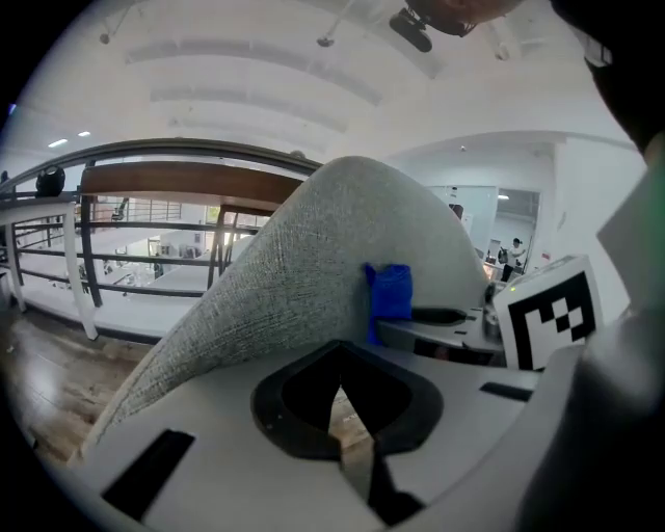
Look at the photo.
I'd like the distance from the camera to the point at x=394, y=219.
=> 0.16 m
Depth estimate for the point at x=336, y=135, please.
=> 4.05 m
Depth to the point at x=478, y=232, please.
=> 2.69 m
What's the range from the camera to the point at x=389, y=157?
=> 2.54 m
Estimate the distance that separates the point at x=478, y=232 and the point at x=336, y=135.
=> 4.71 m
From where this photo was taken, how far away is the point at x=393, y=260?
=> 0.16 m
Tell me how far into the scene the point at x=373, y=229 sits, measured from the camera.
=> 0.14 m
